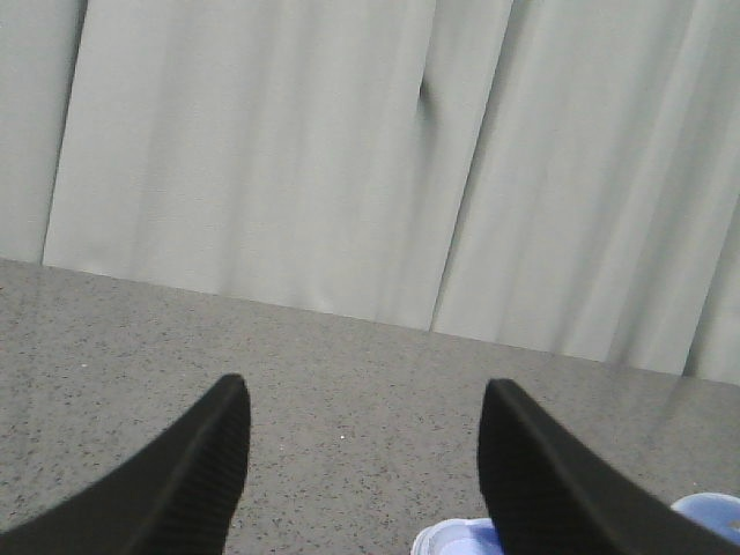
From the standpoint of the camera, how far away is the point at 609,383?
699mm

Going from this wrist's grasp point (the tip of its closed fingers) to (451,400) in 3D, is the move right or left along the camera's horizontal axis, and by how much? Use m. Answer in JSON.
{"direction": "right", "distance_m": 0.077}

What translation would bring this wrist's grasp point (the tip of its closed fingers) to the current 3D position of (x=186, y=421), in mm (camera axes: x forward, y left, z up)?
(-24, 29, 6)

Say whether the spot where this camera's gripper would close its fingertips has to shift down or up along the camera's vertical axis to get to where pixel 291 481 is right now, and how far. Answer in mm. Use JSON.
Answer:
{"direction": "down", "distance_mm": 113}

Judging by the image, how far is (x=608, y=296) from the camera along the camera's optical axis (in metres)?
0.748

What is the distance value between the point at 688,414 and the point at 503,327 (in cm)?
22.9

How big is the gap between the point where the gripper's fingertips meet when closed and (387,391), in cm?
41.7

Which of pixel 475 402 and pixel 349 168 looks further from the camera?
pixel 349 168

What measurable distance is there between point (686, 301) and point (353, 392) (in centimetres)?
52.9

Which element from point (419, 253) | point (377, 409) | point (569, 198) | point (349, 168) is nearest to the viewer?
point (377, 409)

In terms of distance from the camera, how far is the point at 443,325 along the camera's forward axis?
711 millimetres

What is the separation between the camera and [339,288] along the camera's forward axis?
670mm

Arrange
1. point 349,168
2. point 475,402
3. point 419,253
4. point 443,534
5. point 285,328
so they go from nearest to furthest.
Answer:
point 443,534 < point 475,402 < point 285,328 < point 349,168 < point 419,253

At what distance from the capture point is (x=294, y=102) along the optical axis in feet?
2.026

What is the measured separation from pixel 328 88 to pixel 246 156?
0.114 m

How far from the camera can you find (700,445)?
59.5cm

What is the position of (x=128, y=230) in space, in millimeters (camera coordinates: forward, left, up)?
(592, 250, 25)

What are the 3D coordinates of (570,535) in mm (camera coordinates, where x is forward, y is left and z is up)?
(73, -25, -36)

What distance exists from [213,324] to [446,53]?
0.380m

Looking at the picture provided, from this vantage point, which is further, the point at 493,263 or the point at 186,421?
the point at 493,263

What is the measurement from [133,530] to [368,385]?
0.467 m

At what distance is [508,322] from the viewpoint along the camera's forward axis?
761 mm

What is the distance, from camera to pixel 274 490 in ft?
1.169

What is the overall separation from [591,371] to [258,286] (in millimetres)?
425

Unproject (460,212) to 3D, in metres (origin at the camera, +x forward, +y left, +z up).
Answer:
(0.679, -0.107, 0.050)

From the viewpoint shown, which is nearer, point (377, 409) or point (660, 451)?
point (377, 409)

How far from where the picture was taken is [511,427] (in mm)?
96
